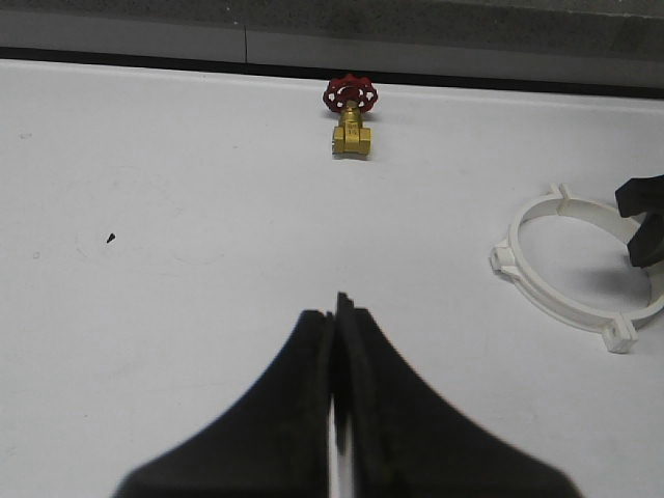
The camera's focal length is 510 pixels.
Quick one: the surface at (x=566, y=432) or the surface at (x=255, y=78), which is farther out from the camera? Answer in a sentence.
Between the surface at (x=255, y=78) and the surface at (x=566, y=432), the greater distance from the camera belongs to the surface at (x=255, y=78).

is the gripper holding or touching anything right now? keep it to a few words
no, nothing

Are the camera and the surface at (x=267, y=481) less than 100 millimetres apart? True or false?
true

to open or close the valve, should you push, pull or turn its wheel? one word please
turn

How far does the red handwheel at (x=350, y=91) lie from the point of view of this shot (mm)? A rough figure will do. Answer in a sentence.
The red handwheel at (x=350, y=91) is at a depth of 482 millimetres.

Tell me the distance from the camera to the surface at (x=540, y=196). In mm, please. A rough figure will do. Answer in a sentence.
Judging by eye, the surface at (x=540, y=196) is 432 millimetres from the camera.

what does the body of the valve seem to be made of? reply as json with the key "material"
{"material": "brass"}

